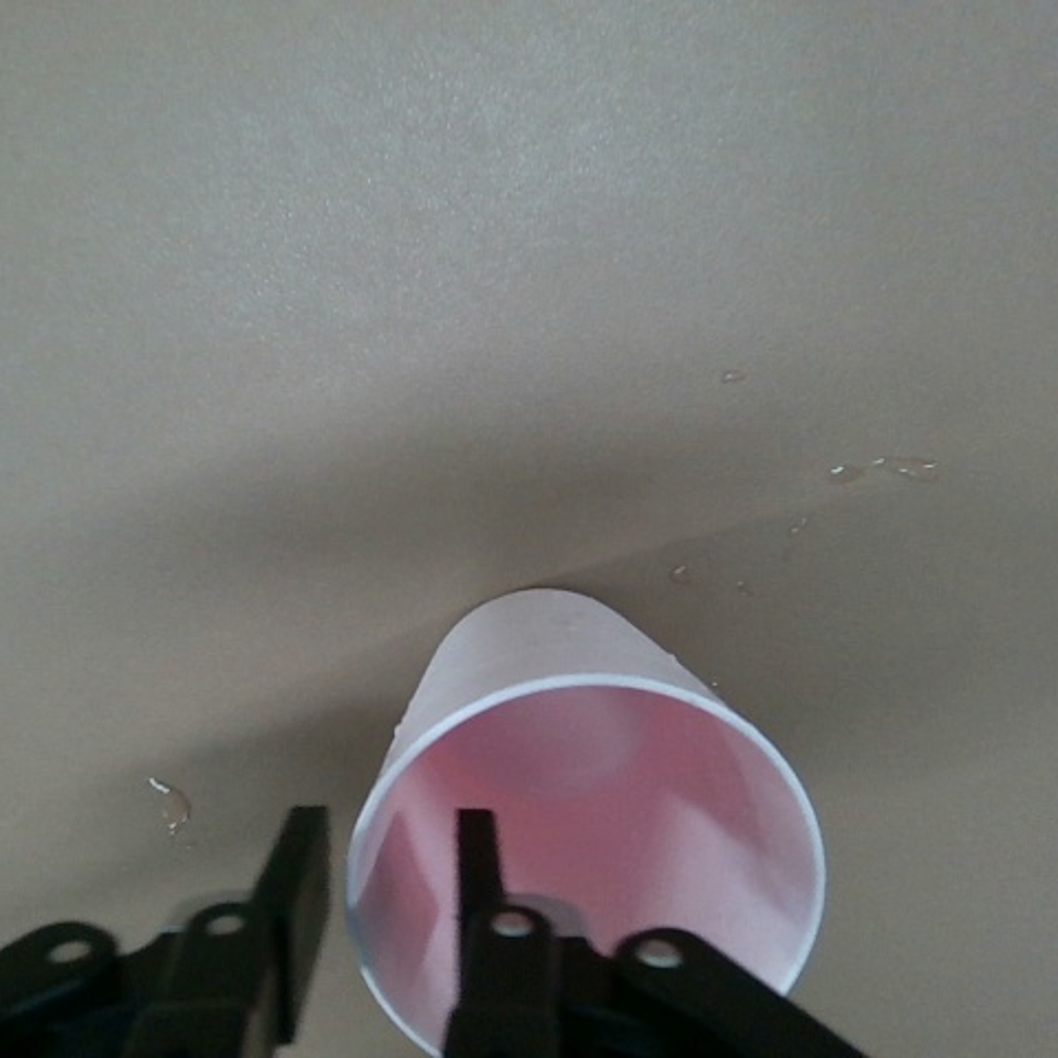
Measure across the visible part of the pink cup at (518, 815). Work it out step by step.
Real span ≈ 6.9 cm
Edge pixels: (351, 845), (787, 767)
Span in pixels = sqrt((787 - 351)^2 + (845 - 767)^2) = 443 px
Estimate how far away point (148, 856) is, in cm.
22.4
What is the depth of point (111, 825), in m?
0.222
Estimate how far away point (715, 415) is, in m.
0.198
